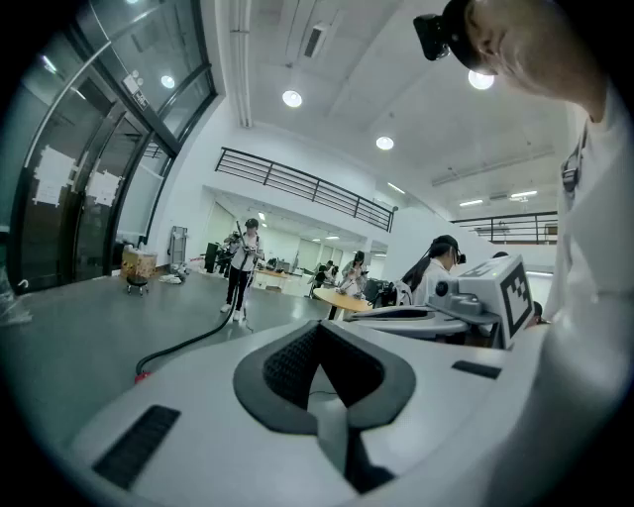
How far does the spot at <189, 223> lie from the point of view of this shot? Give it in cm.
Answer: 337.4 cm or so.
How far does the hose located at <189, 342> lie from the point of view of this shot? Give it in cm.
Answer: 121.8 cm or so.
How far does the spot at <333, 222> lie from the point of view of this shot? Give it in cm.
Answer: 495.0 cm or so.
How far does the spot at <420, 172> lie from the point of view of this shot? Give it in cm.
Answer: 534.8 cm or so.
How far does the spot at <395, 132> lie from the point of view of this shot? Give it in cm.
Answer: 402.9 cm or so.
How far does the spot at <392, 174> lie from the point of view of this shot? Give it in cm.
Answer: 579.3 cm or so.
